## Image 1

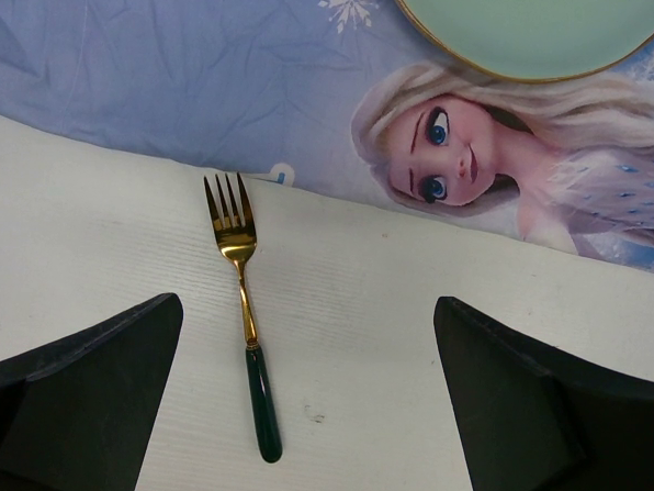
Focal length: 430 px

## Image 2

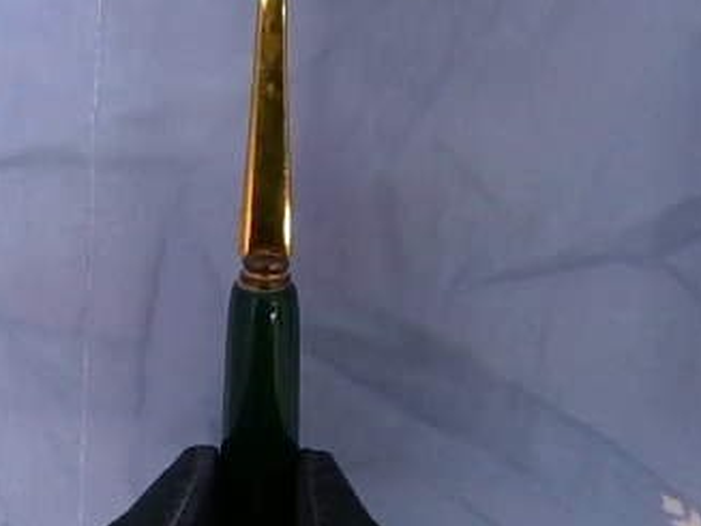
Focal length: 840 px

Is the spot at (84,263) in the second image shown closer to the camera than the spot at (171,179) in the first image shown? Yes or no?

Yes

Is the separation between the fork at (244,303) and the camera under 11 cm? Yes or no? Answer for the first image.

No

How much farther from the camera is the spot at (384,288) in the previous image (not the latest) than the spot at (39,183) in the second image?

11.4 cm

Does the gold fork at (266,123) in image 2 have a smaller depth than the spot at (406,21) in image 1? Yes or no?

Yes

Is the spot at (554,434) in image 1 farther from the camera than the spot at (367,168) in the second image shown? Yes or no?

No

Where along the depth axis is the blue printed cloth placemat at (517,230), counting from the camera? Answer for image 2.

15.0 cm

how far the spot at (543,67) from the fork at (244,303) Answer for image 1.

21.6 cm

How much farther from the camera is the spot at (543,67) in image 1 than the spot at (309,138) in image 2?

8.6 cm

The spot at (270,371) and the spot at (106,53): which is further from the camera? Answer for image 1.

The spot at (270,371)

